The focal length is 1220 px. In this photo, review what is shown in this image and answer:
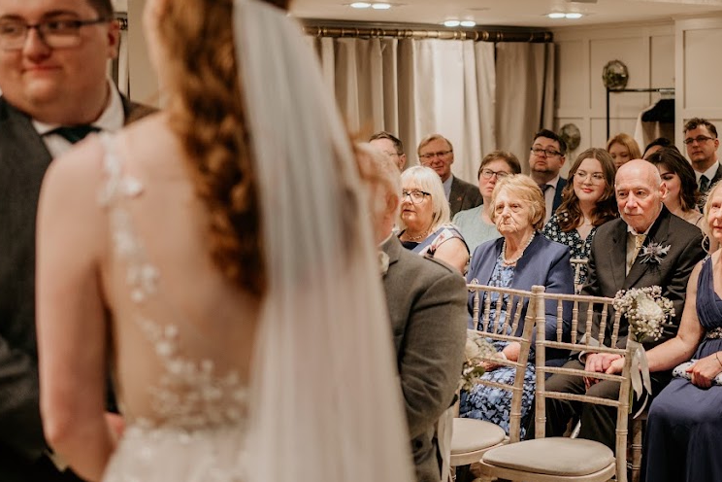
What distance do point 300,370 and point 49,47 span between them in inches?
23.9

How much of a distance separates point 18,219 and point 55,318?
0.34 meters

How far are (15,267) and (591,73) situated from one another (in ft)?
30.6

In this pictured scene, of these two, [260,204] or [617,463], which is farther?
[617,463]

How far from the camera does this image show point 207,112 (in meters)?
1.44

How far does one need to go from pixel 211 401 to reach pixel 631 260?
11.2 ft

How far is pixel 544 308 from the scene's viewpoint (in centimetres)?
454

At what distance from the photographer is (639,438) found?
432 cm

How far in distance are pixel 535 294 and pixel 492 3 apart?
14.0ft

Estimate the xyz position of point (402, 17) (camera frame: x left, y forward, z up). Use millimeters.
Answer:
(-313, 9182, 1697)

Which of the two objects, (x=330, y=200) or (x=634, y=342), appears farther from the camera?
(x=634, y=342)

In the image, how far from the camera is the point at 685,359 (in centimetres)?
433

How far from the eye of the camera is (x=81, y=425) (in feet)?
5.14

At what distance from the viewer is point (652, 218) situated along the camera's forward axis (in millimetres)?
4662

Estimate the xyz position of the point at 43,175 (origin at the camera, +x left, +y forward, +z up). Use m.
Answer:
(0.45, 1.79, 0.09)

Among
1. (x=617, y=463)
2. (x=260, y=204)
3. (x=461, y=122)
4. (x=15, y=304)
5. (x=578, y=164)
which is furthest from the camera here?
(x=461, y=122)

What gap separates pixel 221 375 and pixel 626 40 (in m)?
9.24

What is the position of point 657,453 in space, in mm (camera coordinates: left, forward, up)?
(-1013, 4107, -726)

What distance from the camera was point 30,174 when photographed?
1.79 metres

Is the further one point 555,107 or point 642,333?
point 555,107

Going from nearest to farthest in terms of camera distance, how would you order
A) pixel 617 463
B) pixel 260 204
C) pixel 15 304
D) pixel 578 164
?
1. pixel 260 204
2. pixel 15 304
3. pixel 617 463
4. pixel 578 164

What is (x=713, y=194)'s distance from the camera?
414 cm

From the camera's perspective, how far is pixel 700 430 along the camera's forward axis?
4.00 metres
